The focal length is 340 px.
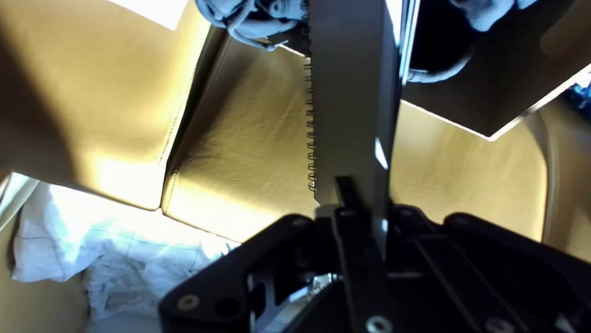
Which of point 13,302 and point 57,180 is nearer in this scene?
point 57,180

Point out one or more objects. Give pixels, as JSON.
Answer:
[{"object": "book", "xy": [346, 106]}]

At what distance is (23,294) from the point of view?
796mm

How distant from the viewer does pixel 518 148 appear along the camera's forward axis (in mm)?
531

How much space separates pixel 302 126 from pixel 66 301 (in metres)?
0.944

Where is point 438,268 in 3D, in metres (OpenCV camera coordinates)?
(0.038, 0.027, 0.090)

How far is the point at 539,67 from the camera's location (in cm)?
37.1

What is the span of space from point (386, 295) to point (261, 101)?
1.265 ft

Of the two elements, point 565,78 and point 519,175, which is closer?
point 565,78

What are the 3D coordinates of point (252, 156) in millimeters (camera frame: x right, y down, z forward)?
(-58, -14, 435)

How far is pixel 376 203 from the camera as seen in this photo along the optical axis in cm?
13.3

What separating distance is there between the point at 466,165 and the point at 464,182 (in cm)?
2.6

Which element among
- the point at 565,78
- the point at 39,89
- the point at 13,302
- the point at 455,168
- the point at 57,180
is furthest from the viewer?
the point at 13,302

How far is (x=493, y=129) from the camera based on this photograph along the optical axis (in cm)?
42.8

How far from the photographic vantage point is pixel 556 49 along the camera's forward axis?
353 millimetres

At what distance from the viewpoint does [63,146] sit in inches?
15.54

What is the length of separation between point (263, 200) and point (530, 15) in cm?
38.4

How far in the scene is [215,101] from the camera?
429 mm
